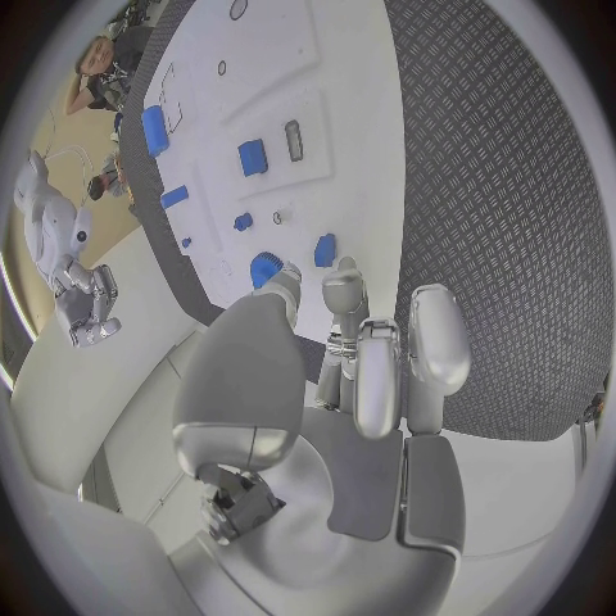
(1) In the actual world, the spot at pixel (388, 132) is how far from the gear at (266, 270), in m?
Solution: 0.150 meters.
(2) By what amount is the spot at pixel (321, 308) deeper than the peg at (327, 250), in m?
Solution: 0.061 meters.
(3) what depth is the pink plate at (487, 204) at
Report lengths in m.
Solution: This image doesn't seem to have a pink plate in it.
